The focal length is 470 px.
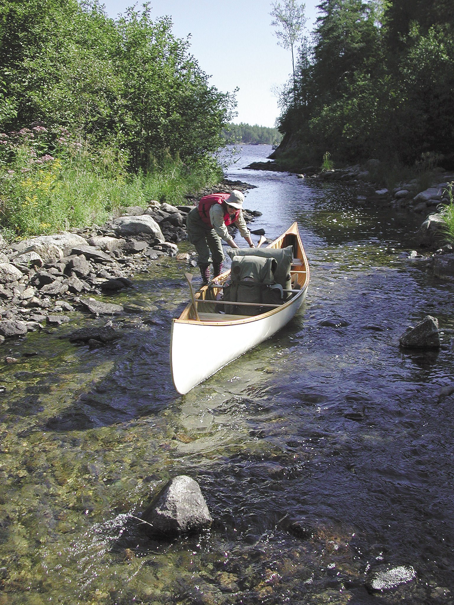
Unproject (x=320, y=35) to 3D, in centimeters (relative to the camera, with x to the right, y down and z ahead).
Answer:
(1012, -2901, 5131)

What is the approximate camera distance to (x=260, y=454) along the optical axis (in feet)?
15.3

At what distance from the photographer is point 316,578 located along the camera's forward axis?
3275 millimetres

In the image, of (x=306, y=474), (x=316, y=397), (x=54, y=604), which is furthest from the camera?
(x=316, y=397)

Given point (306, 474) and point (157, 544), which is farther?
point (306, 474)

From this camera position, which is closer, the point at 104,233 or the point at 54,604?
the point at 54,604

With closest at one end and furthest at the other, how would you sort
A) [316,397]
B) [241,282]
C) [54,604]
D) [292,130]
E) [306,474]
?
[54,604], [306,474], [316,397], [241,282], [292,130]

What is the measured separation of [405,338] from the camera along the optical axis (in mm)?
7000

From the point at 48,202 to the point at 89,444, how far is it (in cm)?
764

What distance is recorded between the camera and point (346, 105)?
119ft

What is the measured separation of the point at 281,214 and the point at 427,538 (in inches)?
639

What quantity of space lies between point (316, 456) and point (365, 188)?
22914mm

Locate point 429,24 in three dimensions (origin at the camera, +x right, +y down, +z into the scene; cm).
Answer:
(1257, -1733, 2942)

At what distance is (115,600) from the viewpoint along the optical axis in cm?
315

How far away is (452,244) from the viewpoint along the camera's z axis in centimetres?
1156

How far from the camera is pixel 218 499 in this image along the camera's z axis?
409cm

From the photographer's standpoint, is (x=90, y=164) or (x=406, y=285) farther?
(x=90, y=164)

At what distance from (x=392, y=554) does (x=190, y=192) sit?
56.8 ft

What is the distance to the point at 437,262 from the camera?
34.2 feet

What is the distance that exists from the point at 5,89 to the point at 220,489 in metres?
14.6

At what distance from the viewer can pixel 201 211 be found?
8367 millimetres

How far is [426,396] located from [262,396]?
1.95m

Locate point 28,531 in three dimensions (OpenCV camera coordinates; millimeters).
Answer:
(-1568, 1816, 3740)
